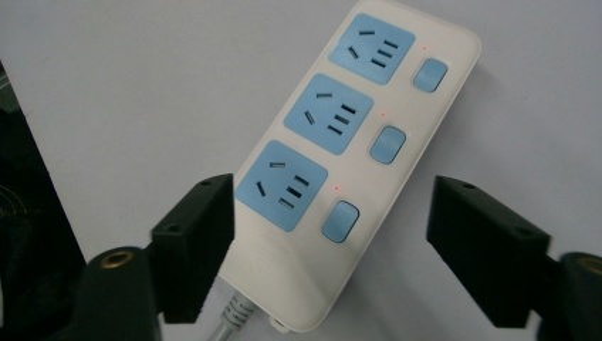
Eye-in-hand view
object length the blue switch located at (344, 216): 18 millimetres
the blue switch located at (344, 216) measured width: 11 millimetres
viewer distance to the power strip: 143 millimetres
